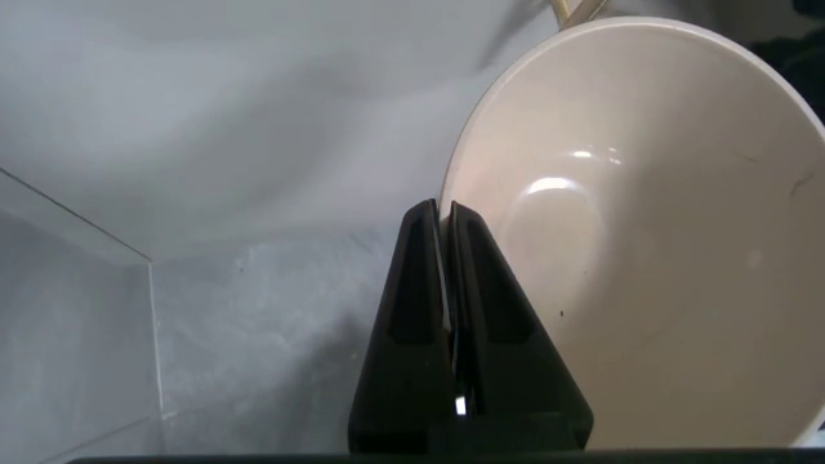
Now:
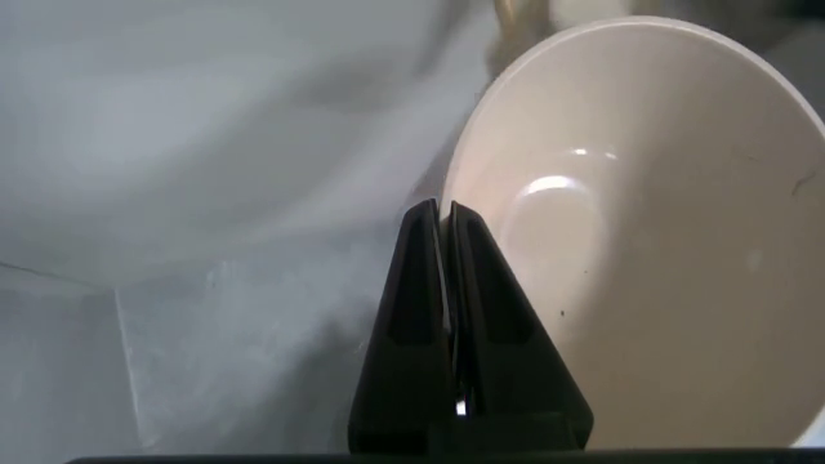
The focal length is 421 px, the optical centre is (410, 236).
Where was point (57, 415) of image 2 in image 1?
[100, 369]
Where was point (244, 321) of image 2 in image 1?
[267, 307]
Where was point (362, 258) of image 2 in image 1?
[383, 256]
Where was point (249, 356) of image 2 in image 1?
[269, 340]
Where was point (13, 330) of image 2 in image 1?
[74, 282]
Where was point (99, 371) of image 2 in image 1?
[132, 339]
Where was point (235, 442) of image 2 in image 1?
[249, 423]
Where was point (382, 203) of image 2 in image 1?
[413, 197]
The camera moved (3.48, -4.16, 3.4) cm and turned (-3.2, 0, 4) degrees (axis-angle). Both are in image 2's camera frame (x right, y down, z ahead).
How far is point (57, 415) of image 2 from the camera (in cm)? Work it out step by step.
Same point in image 1: (100, 369)
Lens distortion: small
With the camera's turn undone = (100, 369) rotated by (3.2, 0, -4) degrees = (114, 364)
Parallax in x = 114 - 57 = 57 px
Pixels from centre = 114 - 410 = -296 px
Depth = (focal length × move right - pixels from centre × move ahead) / parallax = (421 × 3.48 - (-296) × 3.4) / 57 = (1465.08 - (-1006.4)) / 57 = 2471.48 / 57 = 43.4 cm
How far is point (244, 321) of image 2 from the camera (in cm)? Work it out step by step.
Same point in image 1: (267, 307)
Lens distortion: small
With the camera's turn undone = (267, 307) rotated by (3.2, 0, -4) degrees = (273, 293)
Parallax in x = 273 - 244 = 29 px
Pixels from centre = 273 - 410 = -137 px
Depth = (focal length × move right - pixels from centre × move ahead) / parallax = (421 × 3.48 - (-137) × 3.4) / 29 = (1465.08 - (-465.8)) / 29 = 1930.88 / 29 = 66.6 cm
